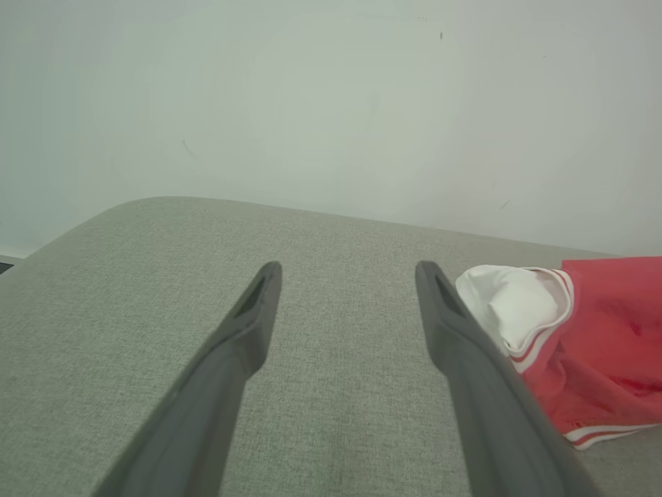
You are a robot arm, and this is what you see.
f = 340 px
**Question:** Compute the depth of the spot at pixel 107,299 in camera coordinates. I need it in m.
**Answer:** 0.27

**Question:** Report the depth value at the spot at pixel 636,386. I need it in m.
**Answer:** 0.19

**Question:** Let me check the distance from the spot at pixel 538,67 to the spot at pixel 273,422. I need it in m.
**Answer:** 0.60

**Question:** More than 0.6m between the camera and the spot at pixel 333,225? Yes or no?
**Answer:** No

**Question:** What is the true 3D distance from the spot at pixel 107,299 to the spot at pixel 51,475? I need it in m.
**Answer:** 0.14

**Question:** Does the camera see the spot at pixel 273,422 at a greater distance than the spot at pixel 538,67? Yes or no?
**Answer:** No

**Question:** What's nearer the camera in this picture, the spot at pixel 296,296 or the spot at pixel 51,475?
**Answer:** spot at pixel 51,475

